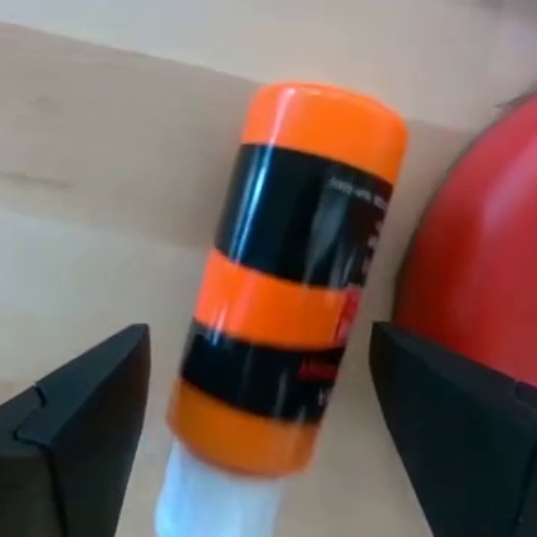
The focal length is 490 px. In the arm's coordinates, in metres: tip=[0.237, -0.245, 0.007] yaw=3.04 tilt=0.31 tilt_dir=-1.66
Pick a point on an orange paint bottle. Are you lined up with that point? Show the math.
Orange paint bottle: pixel (291, 269)
Going straight down, the gripper lands at: (273, 347)
Error right in the picture: about 0.001 m
Error up in the picture: about 0.018 m
Picture right, in the arm's axes = (cos(yaw), sin(yaw)) = (cos(3.04), sin(3.04)) = (-0.995, 0.101)
Picture up, in the arm's axes = (-sin(yaw), cos(yaw)) = (-0.101, -0.995)
Move = error right * picture right + error up * picture up = 0.001 * (-0.995, 0.101) + 0.018 * (-0.101, -0.995) = (-0.003, -0.018) m
Target = tip + move = (0.237, -0.245) + (-0.003, -0.018) = (0.234, -0.263) m
Length of the move = sqrt((-0.003)^2 + (-0.018)^2) = 0.018 m
Lined up (within 0.02 m)? 0.018 < 0.02, so yes
